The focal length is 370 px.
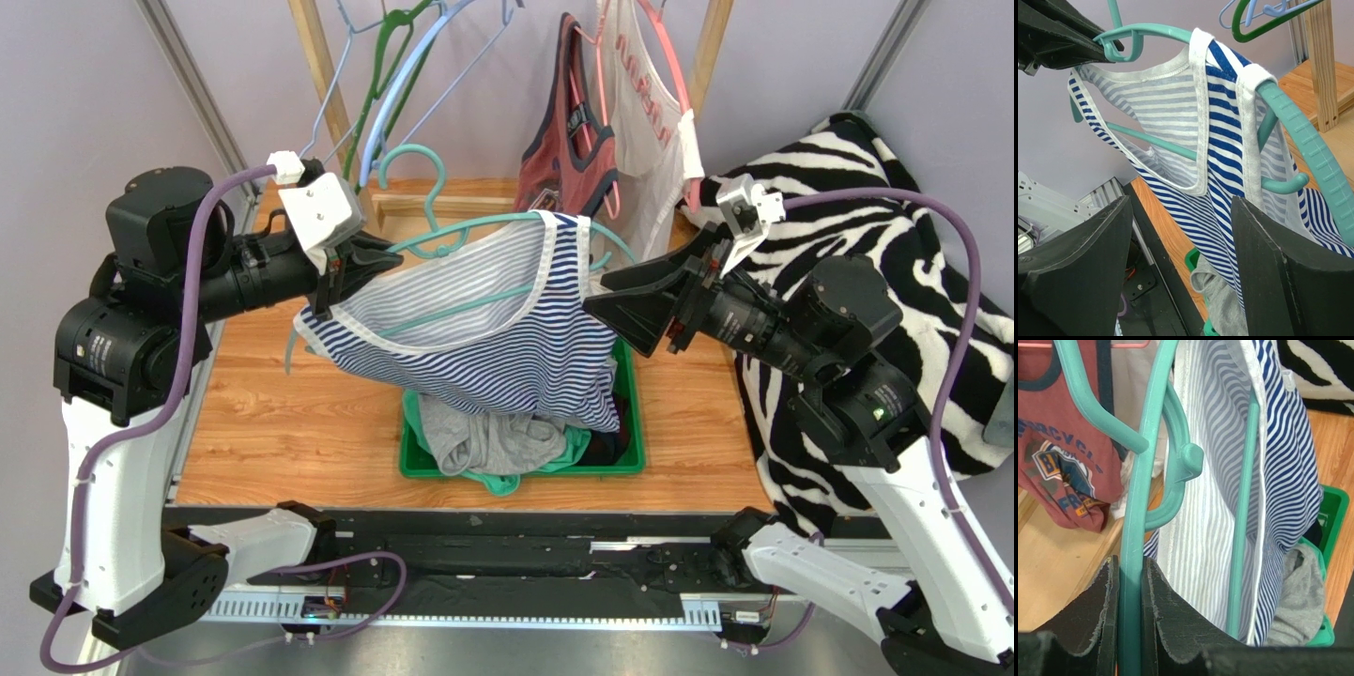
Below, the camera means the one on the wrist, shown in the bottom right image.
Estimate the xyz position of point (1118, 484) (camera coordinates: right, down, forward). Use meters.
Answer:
(-0.104, -0.036, 0.562)

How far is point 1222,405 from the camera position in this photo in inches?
9.09

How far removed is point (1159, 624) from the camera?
8.1cm

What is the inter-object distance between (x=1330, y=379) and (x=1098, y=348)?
45.0 centimetres

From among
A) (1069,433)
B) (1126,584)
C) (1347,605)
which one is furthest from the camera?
(1347,605)

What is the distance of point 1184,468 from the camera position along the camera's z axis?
0.168 meters

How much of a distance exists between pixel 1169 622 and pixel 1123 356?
1.609 feet

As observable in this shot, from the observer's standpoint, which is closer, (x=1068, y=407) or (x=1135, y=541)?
(x=1135, y=541)

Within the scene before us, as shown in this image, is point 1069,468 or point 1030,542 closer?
point 1069,468

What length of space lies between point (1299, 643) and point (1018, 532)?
551mm

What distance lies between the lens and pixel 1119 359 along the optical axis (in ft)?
1.696

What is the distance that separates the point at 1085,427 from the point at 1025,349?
0.116 m

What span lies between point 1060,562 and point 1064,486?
0.534ft

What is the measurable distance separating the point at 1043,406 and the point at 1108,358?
0.146m

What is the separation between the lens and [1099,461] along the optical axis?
1.715ft

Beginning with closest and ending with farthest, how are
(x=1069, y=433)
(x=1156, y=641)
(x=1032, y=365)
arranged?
(x=1156, y=641) < (x=1032, y=365) < (x=1069, y=433)

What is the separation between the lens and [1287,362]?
0.682 m

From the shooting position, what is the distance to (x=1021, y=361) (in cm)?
44.1

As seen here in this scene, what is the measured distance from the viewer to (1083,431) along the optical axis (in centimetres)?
49.7

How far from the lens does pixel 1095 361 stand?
0.400 metres

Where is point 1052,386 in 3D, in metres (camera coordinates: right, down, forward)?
(-0.167, -0.152, 0.450)

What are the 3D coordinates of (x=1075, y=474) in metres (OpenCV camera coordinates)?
(-0.190, -0.057, 0.619)

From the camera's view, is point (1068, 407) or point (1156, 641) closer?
point (1156, 641)
